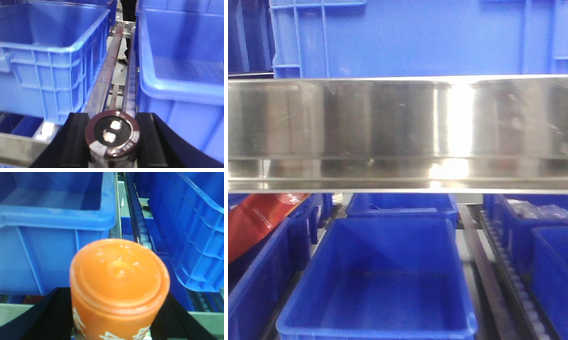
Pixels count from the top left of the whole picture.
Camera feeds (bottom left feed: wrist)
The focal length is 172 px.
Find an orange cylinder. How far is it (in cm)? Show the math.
Pixel: (119, 273)
Edges: (71, 289), (169, 289)
Size in the image = 169 - 71 = 98 px
Real size: about 4.3 cm
Depth = focal length * real size / size in the image = 172 * 4.3 / 98 = 7.5 cm
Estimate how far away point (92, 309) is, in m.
0.069
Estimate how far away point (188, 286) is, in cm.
31.1
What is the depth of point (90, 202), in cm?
56.1
